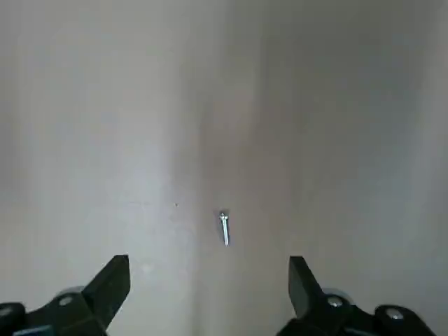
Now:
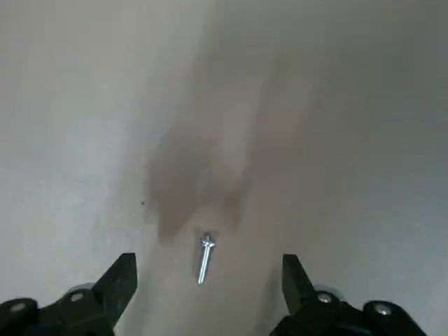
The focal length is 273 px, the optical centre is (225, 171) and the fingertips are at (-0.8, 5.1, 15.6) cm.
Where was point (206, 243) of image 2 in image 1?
[222, 217]
